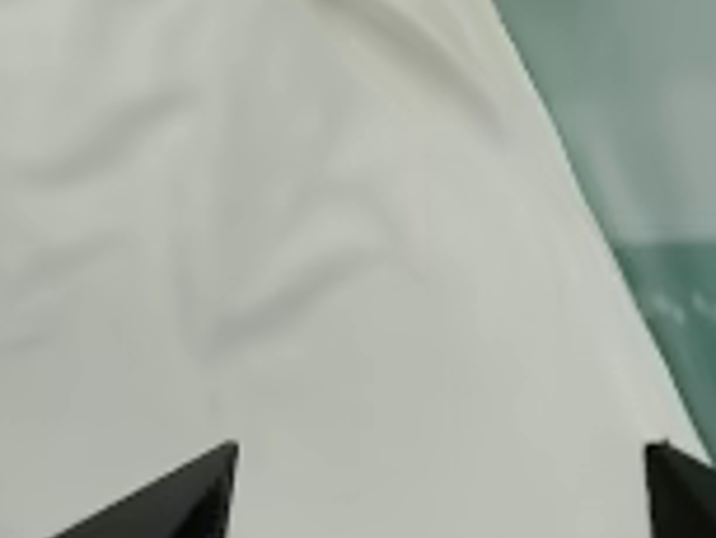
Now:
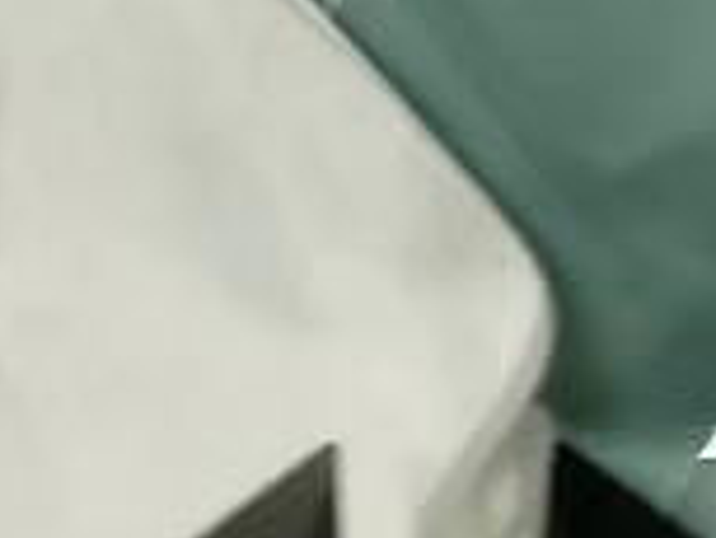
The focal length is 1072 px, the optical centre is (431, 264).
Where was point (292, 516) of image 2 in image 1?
on the gripper
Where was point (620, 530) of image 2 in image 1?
on the gripper
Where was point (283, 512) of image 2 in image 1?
on the gripper
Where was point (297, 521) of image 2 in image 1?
on the gripper
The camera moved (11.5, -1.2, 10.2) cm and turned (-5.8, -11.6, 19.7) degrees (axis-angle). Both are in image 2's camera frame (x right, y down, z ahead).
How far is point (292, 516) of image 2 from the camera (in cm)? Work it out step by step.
Match in image 1: it moves with the camera, so can't triangulate
Estimated depth ~ 15.8 cm
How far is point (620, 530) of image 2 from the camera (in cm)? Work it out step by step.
Match in image 1: it moves with the camera, so can't triangulate
Estimated depth ~ 15.3 cm
